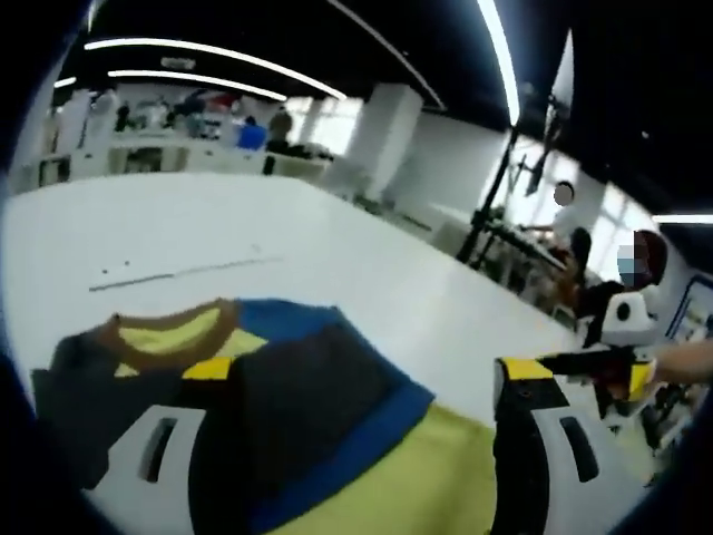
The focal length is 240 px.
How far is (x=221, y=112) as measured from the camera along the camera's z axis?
377.5 cm

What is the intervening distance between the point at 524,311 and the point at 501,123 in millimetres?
4555

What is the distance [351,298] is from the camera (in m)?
0.295

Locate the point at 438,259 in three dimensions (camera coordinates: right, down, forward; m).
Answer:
(0.178, -0.006, 0.569)

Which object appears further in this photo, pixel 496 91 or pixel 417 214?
pixel 417 214

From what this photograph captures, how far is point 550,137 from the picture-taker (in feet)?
2.073

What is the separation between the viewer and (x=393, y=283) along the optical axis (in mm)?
371

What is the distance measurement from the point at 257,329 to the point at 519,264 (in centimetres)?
219.1

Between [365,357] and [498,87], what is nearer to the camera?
[365,357]

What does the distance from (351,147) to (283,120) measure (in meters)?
1.395

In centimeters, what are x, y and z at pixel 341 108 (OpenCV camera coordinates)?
(-54.4, -332.8, 436.4)

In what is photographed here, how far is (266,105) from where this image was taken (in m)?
4.392

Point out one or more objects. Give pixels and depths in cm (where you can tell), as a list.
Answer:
- brown collar [166,333]
- T-shirt [301,414]: 13.2 cm
- white table [223,224]: 35.3 cm
- black stand [497,213]
- blue band [367,440]

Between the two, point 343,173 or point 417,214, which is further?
point 417,214

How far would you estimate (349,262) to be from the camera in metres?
0.387

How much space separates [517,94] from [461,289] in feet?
10.492

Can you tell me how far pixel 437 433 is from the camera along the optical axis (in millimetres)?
141

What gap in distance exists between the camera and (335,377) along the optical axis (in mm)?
170
